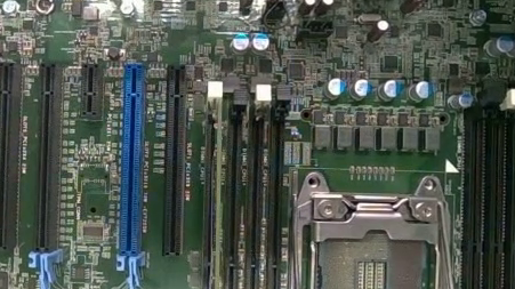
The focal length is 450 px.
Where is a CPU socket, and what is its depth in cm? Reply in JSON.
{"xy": [370, 266], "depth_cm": 21.3}
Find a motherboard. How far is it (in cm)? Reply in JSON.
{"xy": [345, 107], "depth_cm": 21.7}
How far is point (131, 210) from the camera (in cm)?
21.3
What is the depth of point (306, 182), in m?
0.22
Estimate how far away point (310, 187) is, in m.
0.22
